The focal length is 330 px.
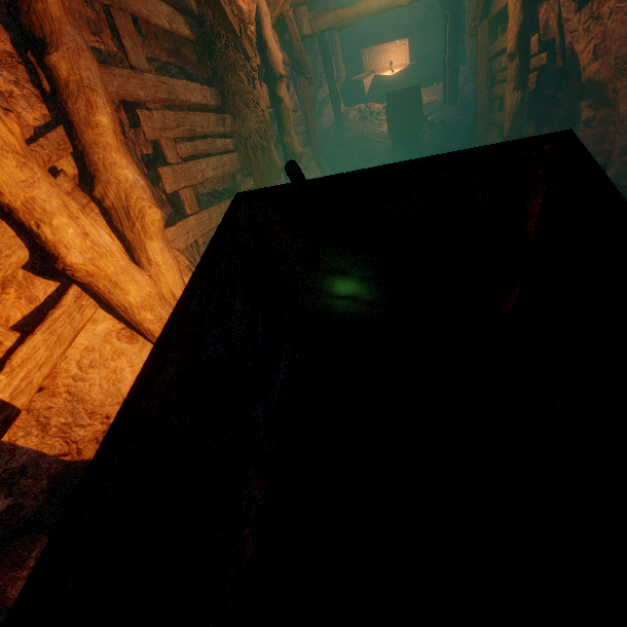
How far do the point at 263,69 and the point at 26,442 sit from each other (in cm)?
785

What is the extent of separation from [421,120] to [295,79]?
3.84m

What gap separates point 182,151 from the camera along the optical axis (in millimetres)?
3516

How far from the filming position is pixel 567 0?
4.77 metres

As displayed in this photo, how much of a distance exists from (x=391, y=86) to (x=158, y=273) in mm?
15112

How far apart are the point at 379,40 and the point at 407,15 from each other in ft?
5.19

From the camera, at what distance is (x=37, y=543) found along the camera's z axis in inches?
81.8

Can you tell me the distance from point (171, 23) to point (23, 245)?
10.2 ft

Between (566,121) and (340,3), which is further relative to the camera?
(340,3)

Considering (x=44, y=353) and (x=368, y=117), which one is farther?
(x=368, y=117)

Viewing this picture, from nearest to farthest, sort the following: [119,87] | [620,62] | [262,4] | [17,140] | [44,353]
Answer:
[17,140] < [44,353] < [119,87] < [620,62] < [262,4]

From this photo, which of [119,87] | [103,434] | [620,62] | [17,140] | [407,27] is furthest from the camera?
[407,27]

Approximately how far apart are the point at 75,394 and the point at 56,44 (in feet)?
7.45

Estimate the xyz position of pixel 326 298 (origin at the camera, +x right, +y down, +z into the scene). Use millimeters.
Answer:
(57, -70, 1487)

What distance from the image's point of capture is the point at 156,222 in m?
2.56

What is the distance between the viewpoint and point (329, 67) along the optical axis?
11.6 meters

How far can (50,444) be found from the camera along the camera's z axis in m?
2.26

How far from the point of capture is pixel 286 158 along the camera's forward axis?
22.4ft

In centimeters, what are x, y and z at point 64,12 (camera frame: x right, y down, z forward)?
(-156, -188, 201)

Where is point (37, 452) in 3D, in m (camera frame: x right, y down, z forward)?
(-1.88, 0.94, 2.22)

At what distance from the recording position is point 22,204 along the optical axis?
180cm

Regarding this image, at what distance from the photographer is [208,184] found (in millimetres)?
5018

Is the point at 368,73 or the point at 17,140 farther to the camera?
the point at 368,73
